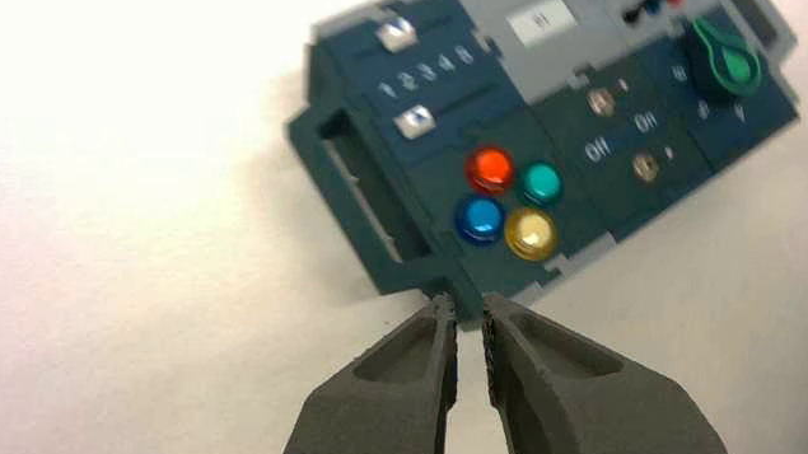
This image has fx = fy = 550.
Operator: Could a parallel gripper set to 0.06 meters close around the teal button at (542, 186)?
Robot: Yes.
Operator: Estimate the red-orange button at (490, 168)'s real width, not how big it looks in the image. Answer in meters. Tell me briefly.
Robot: roughly 0.028 meters
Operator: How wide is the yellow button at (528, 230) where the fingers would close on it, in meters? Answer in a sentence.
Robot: I'd estimate 0.030 meters.
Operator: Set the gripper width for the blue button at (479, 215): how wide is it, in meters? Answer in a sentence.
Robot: That'd be about 0.028 meters.
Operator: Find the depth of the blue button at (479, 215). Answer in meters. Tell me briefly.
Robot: Maybe 0.330 meters.
